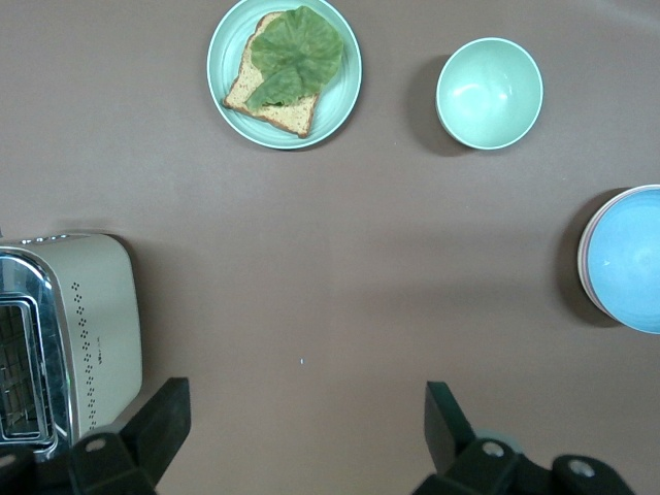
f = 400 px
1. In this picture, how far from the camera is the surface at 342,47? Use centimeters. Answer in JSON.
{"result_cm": 51.7}
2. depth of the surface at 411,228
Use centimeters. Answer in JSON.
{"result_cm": 56.5}
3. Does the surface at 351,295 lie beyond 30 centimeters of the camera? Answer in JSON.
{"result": true}
